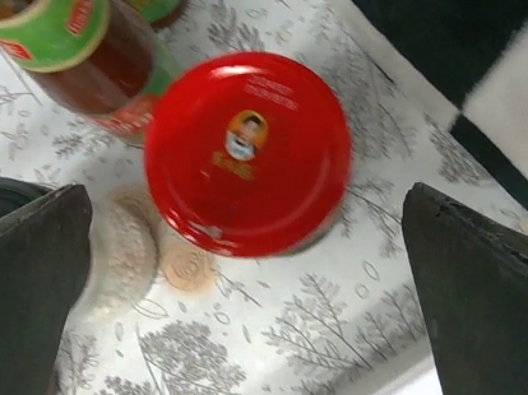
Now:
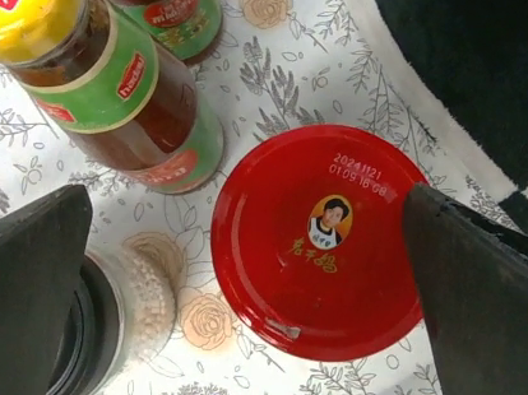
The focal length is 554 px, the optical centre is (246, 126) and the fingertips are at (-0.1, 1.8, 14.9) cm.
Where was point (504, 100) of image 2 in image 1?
[429, 20]
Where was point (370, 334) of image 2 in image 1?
[289, 229]
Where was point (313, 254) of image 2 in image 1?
[231, 164]
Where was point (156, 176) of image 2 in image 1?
[124, 122]
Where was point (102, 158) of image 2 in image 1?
[67, 101]
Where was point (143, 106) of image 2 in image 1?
[96, 45]
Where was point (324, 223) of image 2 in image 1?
[241, 136]
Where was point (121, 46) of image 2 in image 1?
out of view
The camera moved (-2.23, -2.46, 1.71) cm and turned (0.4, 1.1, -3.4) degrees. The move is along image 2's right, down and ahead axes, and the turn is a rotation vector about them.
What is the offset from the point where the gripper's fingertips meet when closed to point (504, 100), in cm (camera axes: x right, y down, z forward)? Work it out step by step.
In image 1: (429, 20)
Lens distortion: small
Without the rotation = (429, 20) rotated by (-0.4, -1.1, 3.4) degrees = (423, 35)
Shift in x = 423 - 504 = -81 px
Pixels from centre = 423 - 246 = 177 px
Depth = (focal length × move right - pixels from centre × move ahead) / shift = (554 × (-2.23) - 177 × 1.71) / (-81) = (-1235.42 - 302.67) / (-81) = -1538.09 / (-81) = 19.0 cm
Right of the camera = (x - centre x) × depth / focal length = (504 - 246) × 19.0 / 554 = 8.8 cm
Down from the camera = (y - centre y) × depth / focal length = (100 - 126) × 19.0 / 554 = -0.9 cm
From the fingertips = (right, down, depth) - fingertips = (8.8, -0.9, 19.0) - (-0.1, 1.8, 14.9) = (8.9, -2.7, 4.1) cm
Would closing now pinch that exact spot? no
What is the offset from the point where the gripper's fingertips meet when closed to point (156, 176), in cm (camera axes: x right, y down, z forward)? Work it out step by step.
In image 1: (124, 122)
Lens distortion: small
Without the rotation = (124, 122) rotated by (-0.4, -1.1, 3.4) degrees = (113, 118)
Shift in y = 118 - 176 = -58 px
Pixels from centre = 118 - 126 = -8 px
Depth = (focal length × move down - pixels from centre × move ahead) / shift = (554 × (-2.46) - (-8) × 1.71) / (-58) = (-1362.84 - (-13.68)) / (-58) = -1349.16 / (-58) = 23.3 cm
Right of the camera = (x - centre x) × depth / focal length = (156 - 246) × 23.3 / 554 = -3.8 cm
Down from the camera = (y - centre y) × depth / focal length = (176 - 126) × 23.3 / 554 = 2.1 cm
From the fingertips = (right, down, depth) - fingertips = (-3.8, 2.1, 23.3) - (-0.1, 1.8, 14.9) = (-3.7, 0.3, 8.4) cm
Would closing now pinch that exact spot? no
